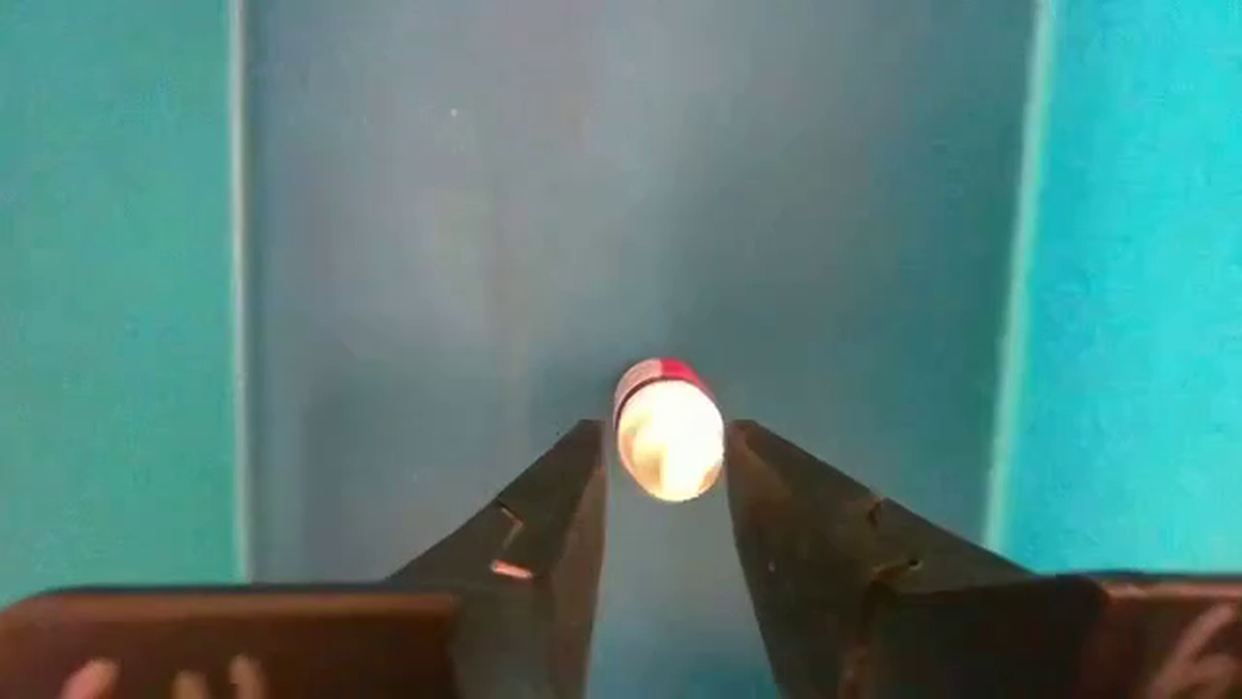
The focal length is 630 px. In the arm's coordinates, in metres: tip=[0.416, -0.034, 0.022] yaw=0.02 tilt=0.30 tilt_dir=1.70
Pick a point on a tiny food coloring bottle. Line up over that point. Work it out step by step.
Tiny food coloring bottle: at (668, 432)
Spot straight below the gripper: (678, 456)
Error right in the picture ≈ -0.002 m
Error up in the picture ≈ 0.007 m
Picture right, in the arm's axes = (cos(yaw), sin(yaw)) = (cos(0.02), sin(0.02)) = (1.000, 0.020)
Picture up, in the arm's axes = (-sin(yaw), cos(yaw)) = (-0.020, 1.000)
Move = error right × picture right + error up × picture up = -0.002 × (1.000, 0.020) + 0.007 × (-0.020, 1.000) = (-0.002, 0.007) m
Goal = tip + move = (0.416, -0.034) + (-0.002, 0.007) = (0.414, -0.027) m
Length of the move = √((-0.002)² + 0.007²) = 0.007 m
Lined up before moving (within 0.02 m)? 0.007 < 0.02, so yes
